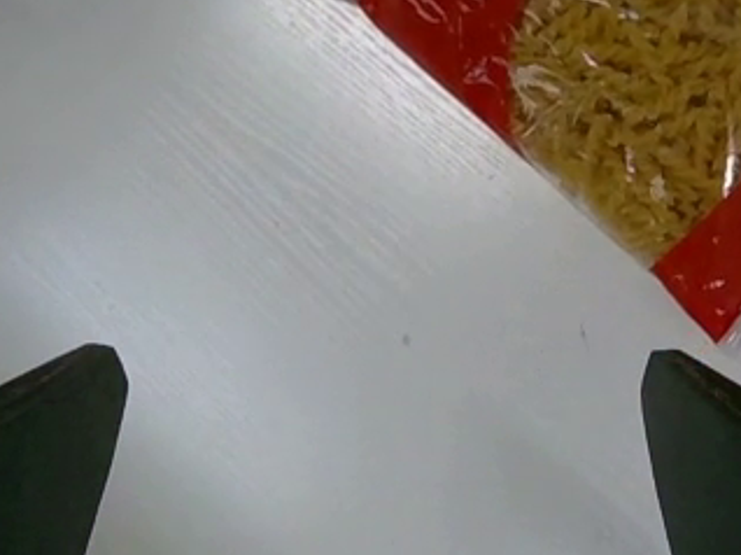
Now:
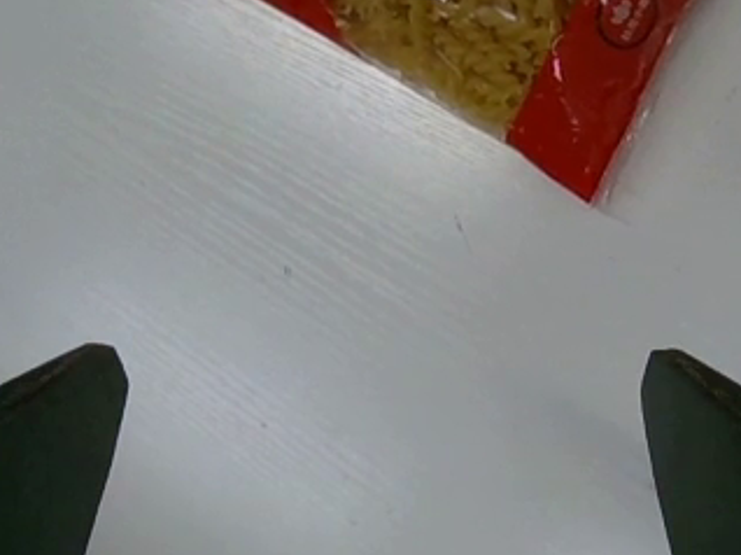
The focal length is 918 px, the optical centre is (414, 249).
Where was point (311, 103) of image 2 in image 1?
[461, 187]
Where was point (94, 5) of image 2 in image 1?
[262, 44]
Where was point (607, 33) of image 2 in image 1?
out of view
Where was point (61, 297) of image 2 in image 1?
[173, 316]
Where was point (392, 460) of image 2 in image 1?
[473, 539]
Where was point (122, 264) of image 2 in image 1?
[241, 298]
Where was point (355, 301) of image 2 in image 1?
[467, 383]
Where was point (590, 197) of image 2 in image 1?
[719, 337]
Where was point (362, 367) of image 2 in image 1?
[462, 446]
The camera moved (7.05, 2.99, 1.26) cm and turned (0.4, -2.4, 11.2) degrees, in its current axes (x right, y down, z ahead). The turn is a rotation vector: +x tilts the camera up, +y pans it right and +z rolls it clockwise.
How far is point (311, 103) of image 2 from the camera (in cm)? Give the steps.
In image 1: (461, 187)
Lens distortion: small
Corrected for the turn = (461, 187) rotated by (-0.4, 2.4, -11.2) degrees = (487, 182)
Disparity in x = 487 − 311 = 176 px
Pixels from centre = 487 − 414 = 73 px
Depth = (focal length × move right − pixels from centre × move ahead) / disparity = (918 × 7.05 − 73 × 1.26) / 176 = (6471.9 − 91.98) / 176 = 6379.92 / 176 = 36.2 cm
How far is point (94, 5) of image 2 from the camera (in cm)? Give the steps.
In image 1: (262, 44)
Lens distortion: small
Corrected for the turn = (262, 44) rotated by (-0.4, 2.4, -11.2) degrees = (265, 81)
Disparity in x = 265 − 94 = 171 px
Pixels from centre = 265 − 414 = -149 px
Depth = (focal length × move right − pixels from centre × move ahead) / disparity = (918 × 7.05 − (-149) × 1.26) / 171 = (6471.9 − (-187.74)) / 171 = 6659.64 / 171 = 38.9 cm
